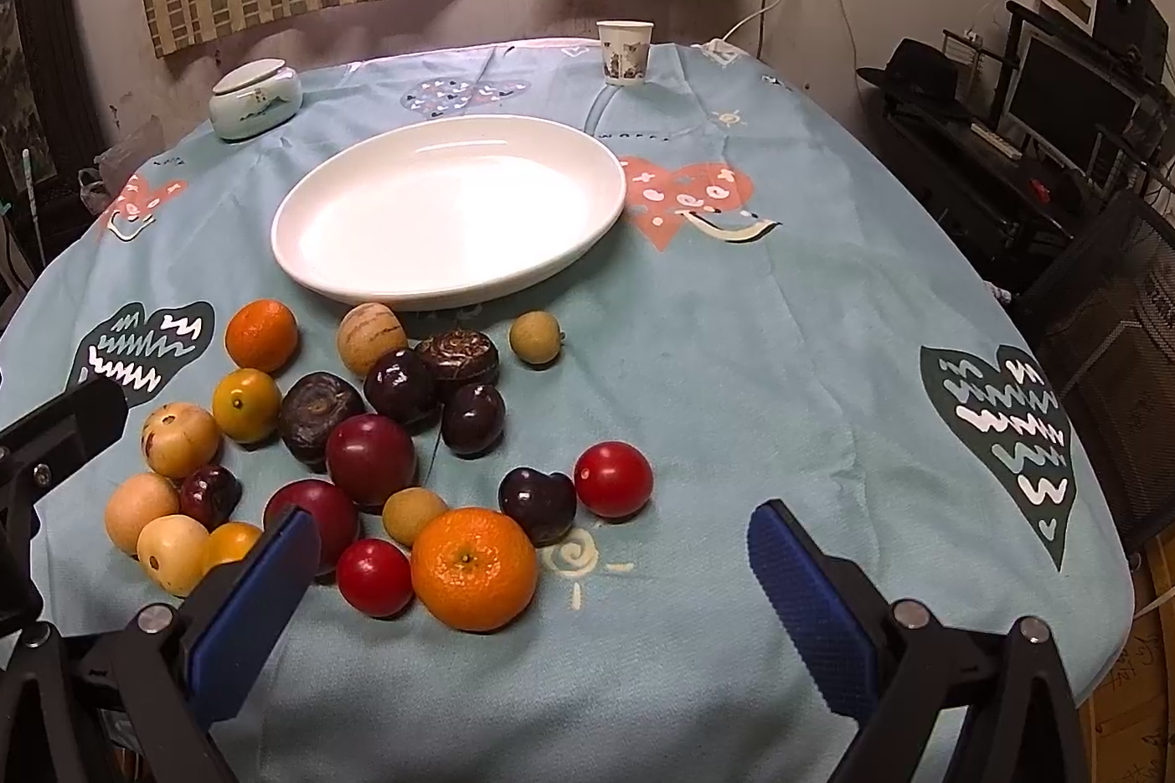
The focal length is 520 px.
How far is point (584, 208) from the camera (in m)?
0.36
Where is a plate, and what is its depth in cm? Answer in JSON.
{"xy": [466, 208], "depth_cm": 37.6}
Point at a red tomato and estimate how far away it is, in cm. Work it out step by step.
Pixel: (615, 480)
Edges: (585, 451), (641, 507)
Size in pixels = √((641 − 585)² + (507 − 451)²) = 79 px
Actual size ≈ 3.3 cm
Depth = focal length × actual size ÷ size in pixels = 520 × 3.3 ÷ 79 = 21.7 cm
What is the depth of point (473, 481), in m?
0.23
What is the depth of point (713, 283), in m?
0.31
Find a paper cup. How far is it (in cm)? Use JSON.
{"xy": [624, 42], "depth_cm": 54.2}
